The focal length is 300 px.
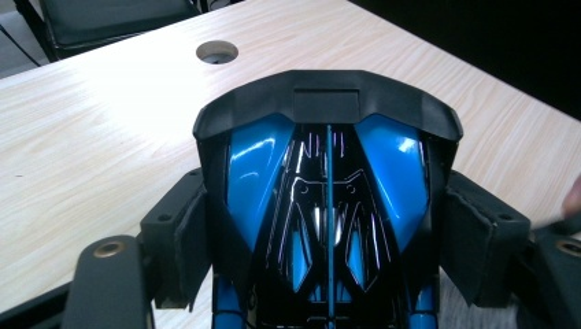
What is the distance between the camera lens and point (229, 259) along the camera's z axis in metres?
0.077

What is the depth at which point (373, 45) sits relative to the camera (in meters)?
0.397

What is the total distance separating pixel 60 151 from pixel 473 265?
30.0 cm

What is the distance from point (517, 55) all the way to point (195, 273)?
0.526 meters

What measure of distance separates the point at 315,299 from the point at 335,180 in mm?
30

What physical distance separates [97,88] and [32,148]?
0.084m

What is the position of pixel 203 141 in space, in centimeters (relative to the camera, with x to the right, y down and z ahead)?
(-2.3, -0.6, 7.7)

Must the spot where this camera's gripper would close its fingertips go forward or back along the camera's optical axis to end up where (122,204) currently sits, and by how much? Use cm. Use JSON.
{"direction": "forward", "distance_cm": 11.3}

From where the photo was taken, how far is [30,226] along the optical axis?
0.687 ft

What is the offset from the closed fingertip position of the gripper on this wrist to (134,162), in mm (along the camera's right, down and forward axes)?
(-141, -9, 137)

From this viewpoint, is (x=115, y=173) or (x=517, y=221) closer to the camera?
(x=517, y=221)

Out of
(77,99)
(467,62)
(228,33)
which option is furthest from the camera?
(467,62)

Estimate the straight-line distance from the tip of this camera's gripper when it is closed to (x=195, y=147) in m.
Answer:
0.187

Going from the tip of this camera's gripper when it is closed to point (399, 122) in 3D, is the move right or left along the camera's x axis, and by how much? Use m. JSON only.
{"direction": "right", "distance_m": 0.018}

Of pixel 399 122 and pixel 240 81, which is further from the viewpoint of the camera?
pixel 240 81

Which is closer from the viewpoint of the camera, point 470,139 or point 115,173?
point 115,173

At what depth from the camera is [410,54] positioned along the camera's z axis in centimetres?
39.5

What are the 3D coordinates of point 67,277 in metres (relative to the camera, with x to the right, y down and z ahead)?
(-0.146, 0.074, 0.193)

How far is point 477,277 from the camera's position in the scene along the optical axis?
64 millimetres

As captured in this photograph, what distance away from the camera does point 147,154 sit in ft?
0.843

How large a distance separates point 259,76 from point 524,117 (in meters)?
0.309

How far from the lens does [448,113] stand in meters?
0.076

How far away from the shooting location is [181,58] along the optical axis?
34.0cm

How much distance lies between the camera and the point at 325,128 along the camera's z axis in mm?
78

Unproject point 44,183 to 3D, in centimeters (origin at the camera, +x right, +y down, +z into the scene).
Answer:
(-19.3, 1.4, 23.1)

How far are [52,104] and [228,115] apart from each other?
29.5 centimetres

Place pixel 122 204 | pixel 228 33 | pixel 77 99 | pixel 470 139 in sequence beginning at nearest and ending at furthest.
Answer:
pixel 122 204, pixel 77 99, pixel 470 139, pixel 228 33
